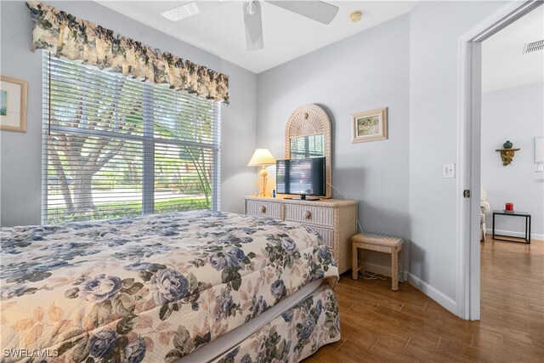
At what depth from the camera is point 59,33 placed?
214 centimetres

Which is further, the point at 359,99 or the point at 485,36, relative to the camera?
the point at 359,99

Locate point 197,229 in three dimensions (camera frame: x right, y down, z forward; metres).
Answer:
(-0.43, 0.28, 1.47)

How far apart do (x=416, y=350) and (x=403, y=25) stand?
9.56 ft

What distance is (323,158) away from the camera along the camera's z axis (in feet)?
9.41

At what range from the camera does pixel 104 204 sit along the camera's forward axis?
8.14 ft

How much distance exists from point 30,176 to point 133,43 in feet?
5.12

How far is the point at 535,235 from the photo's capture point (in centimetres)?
430

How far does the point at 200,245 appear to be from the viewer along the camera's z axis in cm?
112

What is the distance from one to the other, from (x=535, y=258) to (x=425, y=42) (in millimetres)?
3161

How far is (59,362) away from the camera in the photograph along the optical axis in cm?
60

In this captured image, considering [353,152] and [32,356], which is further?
[353,152]

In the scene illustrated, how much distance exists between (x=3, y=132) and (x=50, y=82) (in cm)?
54

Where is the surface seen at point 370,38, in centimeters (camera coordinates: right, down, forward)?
(112, -163, 288)

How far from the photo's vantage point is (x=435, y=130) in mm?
2205

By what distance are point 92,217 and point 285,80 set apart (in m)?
2.94

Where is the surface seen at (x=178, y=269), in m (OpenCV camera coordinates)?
(-0.33, 0.31, 0.90)

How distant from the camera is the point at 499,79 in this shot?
13.7ft

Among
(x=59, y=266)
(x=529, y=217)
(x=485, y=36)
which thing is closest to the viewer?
(x=59, y=266)

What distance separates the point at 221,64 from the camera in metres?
3.52

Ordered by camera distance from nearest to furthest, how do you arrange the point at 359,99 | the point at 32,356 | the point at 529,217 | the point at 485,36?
the point at 32,356
the point at 485,36
the point at 359,99
the point at 529,217

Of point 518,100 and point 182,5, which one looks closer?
point 182,5

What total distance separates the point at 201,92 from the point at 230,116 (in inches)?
23.1
